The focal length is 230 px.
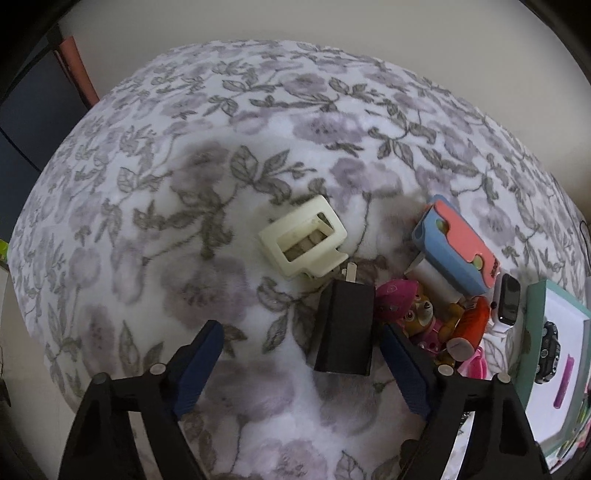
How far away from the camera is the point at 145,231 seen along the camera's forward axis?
0.169 metres

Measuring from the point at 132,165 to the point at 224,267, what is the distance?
184 mm

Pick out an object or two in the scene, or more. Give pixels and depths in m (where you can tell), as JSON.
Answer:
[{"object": "black charger block", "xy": [345, 329], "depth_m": 0.113}, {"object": "pink pup toy", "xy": [410, 310], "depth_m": 0.122}, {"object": "orange tube", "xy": [471, 329], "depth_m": 0.110}, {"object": "white smartwatch", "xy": [508, 303]}]

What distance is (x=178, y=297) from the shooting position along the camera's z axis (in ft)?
0.501

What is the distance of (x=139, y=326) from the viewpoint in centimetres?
14.4

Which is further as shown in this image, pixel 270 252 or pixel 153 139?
pixel 153 139

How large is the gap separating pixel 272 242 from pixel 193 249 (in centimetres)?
7.2

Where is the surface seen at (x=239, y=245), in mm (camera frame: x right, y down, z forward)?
(-45, -11, 166)

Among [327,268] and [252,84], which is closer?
[327,268]

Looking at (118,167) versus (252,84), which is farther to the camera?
(252,84)

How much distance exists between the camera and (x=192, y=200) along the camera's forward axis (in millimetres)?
178

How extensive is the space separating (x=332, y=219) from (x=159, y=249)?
0.141 m

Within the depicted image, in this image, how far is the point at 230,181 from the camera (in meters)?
0.183

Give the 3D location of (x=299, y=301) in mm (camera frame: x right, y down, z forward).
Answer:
(0, 28, 155)

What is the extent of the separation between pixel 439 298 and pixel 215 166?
8.50 inches

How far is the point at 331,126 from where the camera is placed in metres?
0.203

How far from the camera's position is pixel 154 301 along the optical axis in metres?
0.151

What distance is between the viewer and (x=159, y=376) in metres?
0.060
